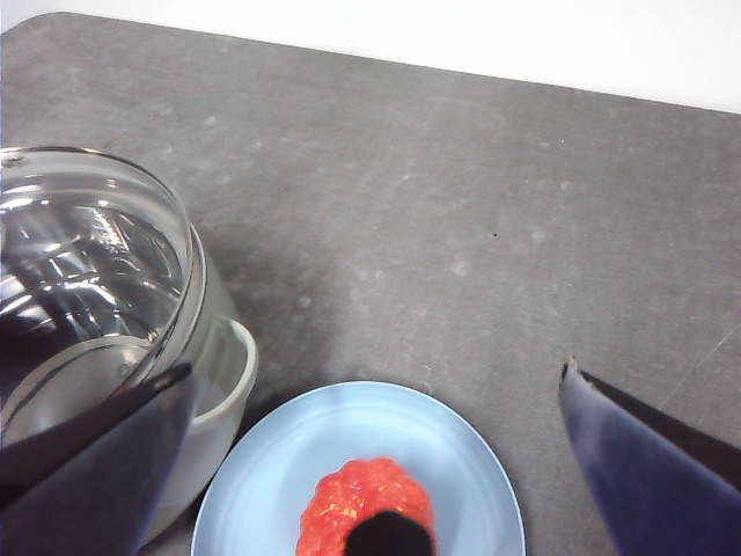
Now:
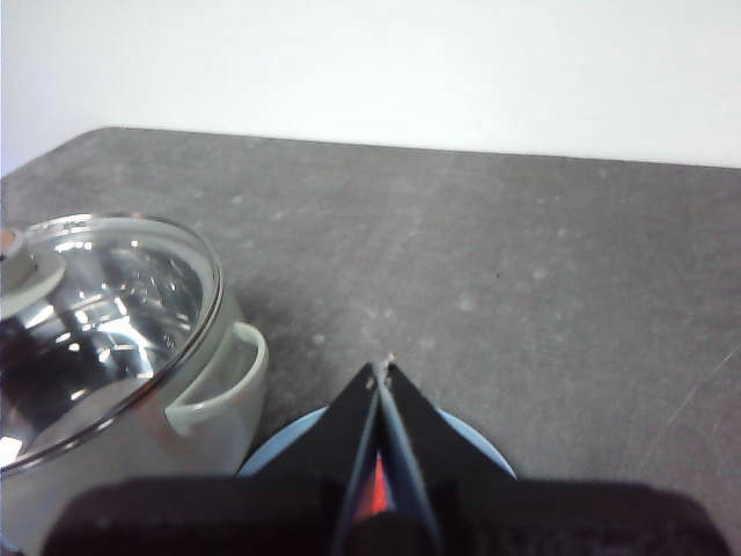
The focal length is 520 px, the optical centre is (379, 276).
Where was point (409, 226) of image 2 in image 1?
[402, 167]
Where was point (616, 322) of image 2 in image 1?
[613, 297]
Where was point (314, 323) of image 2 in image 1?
[299, 283]
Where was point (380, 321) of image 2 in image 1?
[370, 283]
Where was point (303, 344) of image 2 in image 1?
[288, 307]
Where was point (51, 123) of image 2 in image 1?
out of view
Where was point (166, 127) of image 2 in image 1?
[125, 18]
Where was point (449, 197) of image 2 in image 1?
[447, 133]
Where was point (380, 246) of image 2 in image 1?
[370, 191]
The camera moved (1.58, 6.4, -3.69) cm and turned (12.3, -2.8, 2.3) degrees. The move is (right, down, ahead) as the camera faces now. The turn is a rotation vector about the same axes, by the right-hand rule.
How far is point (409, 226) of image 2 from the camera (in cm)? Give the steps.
In image 1: (402, 167)
Lens distortion: small
With the camera's turn undone = (402, 167) rotated by (-12.3, 2.8, -2.3) degrees = (425, 279)
Parallax in y = 279 - 226 = 53 px
Pixels from centre = 279 - 276 = 3 px
Depth = (focal length · move down - pixels from centre · move ahead) / parallax = (520 · 6.4 - 3 · (-3.69)) / 53 = (3328 - (-11.07)) / 53 = 3339.07 / 53 = 63.0 cm
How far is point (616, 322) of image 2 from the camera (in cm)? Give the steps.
In image 1: (613, 297)
Lens distortion: small
With the camera's turn undone = (613, 297) rotated by (-12.3, 2.8, -2.3) degrees = (655, 403)
Parallax in y = 403 - 322 = 81 px
Pixels from centre = 403 - 276 = 127 px
Depth = (focal length · move down - pixels from centre · move ahead) / parallax = (520 · 6.4 - 127 · (-3.69)) / 81 = (3328 - (-468.63)) / 81 = 3796.63 / 81 = 46.9 cm
